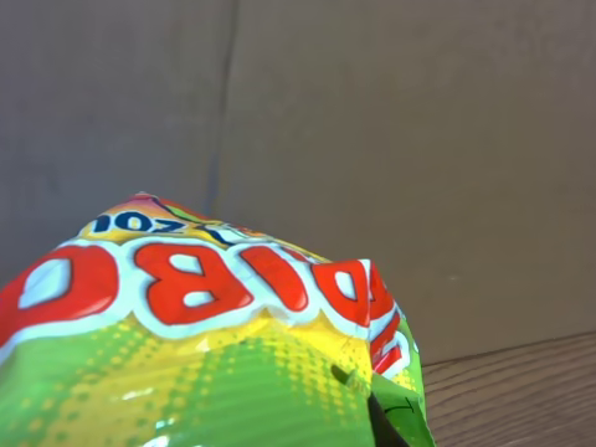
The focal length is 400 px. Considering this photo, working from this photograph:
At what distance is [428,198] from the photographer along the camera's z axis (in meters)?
0.255

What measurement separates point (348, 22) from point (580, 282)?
375 millimetres

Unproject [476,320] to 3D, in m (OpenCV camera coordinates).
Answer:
(0.170, 0.093, 0.376)

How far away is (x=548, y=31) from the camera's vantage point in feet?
0.664

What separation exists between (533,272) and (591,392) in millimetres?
156

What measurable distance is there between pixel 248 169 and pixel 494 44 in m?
0.139

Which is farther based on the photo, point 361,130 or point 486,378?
point 486,378

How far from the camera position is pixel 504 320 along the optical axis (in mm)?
393

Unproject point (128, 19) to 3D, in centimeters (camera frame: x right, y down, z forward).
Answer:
(-6.1, -7.4, 14.7)

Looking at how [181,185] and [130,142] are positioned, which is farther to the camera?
[181,185]

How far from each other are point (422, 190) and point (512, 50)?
0.090 meters

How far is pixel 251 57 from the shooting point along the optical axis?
6.63 inches

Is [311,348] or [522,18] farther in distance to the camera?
[522,18]

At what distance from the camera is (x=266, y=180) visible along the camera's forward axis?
210 millimetres

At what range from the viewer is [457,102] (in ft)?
0.705

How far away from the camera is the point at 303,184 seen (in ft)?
0.718

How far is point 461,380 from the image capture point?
0.379 metres
